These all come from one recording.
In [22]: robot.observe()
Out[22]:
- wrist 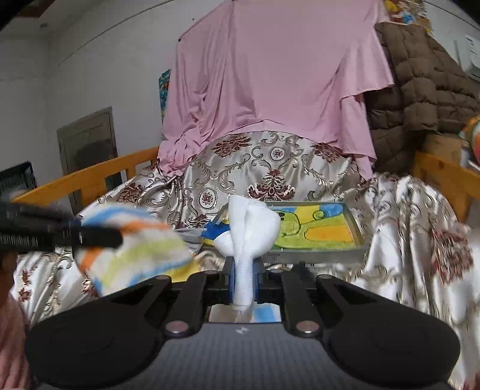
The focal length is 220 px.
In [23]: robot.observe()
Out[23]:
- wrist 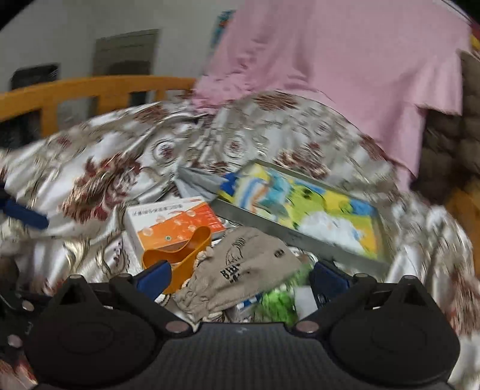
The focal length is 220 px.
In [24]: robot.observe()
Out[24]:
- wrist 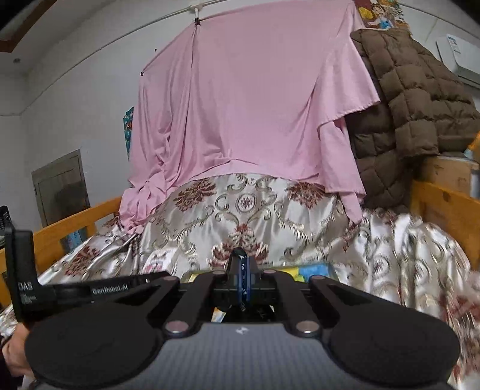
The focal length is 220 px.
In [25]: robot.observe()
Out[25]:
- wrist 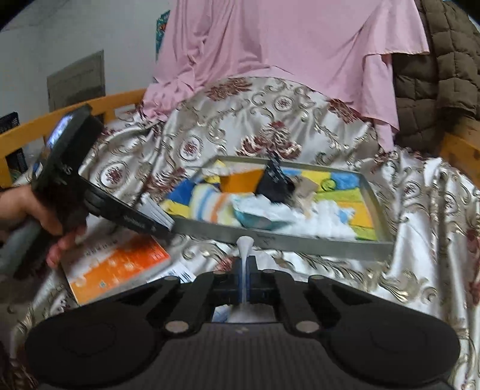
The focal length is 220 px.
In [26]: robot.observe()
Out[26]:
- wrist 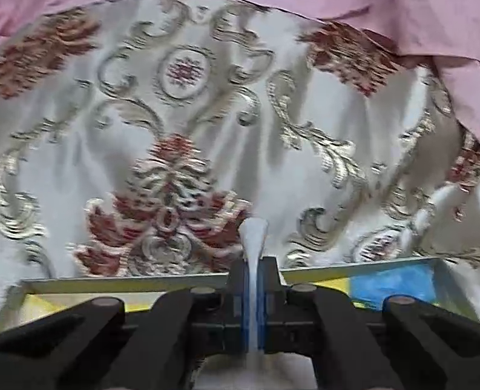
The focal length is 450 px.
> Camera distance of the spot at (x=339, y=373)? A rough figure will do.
6 cm
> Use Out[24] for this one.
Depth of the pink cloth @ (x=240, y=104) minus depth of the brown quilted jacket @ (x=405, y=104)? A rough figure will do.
53 cm
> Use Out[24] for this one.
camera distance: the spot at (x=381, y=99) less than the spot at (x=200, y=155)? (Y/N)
Y
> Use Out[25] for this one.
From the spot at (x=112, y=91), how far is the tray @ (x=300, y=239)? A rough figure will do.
156 cm
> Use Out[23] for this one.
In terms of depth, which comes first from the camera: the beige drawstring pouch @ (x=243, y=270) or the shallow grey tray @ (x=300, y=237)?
the beige drawstring pouch
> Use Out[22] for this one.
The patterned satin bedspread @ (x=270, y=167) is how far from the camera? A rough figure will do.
74 cm
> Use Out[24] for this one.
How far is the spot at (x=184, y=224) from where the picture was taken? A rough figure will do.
64 cm
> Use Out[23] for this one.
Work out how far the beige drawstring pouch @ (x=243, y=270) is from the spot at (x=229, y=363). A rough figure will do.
19 cm
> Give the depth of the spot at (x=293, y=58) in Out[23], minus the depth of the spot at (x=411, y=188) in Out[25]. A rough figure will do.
56 cm
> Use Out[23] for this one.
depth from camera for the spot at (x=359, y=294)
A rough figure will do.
7 cm
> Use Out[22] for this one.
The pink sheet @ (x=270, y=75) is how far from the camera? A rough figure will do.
101 cm
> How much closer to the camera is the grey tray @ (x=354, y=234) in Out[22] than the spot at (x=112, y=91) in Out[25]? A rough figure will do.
70 cm
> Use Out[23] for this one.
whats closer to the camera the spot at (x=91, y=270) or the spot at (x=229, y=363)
the spot at (x=229, y=363)
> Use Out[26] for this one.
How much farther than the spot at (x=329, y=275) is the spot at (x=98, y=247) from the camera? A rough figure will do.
5 cm
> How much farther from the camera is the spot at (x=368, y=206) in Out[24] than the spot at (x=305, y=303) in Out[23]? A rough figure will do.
44 cm
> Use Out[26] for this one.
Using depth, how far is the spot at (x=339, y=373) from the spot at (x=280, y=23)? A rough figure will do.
49 cm
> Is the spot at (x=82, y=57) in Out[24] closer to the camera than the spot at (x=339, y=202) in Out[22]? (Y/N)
N
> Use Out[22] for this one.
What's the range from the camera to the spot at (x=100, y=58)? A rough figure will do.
121 cm
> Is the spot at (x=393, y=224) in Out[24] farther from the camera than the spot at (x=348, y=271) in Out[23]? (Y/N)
Y
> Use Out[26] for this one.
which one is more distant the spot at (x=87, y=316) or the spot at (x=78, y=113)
the spot at (x=78, y=113)
